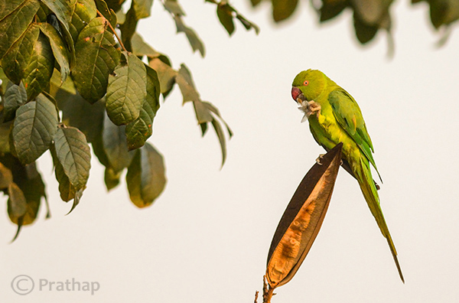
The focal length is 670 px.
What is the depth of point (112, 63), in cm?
90.8
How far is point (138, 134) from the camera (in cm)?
95.0
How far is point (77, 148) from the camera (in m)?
1.00
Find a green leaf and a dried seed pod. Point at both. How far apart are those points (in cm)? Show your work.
Green leaf: pixel (94, 60), depth ≈ 89.9 cm
Dried seed pod: pixel (301, 219), depth ≈ 89.7 cm
Gap across the image ≈ 35.3 cm
Depth gap = 89.9 - 89.7 = 0.2 cm
Total distance = √(gap across the image² + depth gap²) = √(35.3² + 0.2²) = 35.3 cm
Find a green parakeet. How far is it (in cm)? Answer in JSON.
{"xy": [343, 129], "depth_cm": 116.6}
